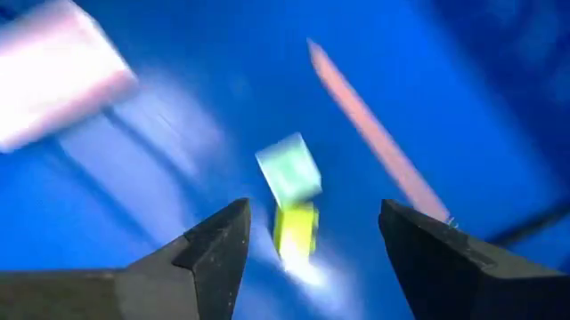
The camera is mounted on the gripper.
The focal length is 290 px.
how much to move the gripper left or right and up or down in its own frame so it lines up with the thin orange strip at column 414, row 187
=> Right 9.0 cm, down 4.6 cm
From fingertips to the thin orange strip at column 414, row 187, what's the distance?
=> About 15.3 cm
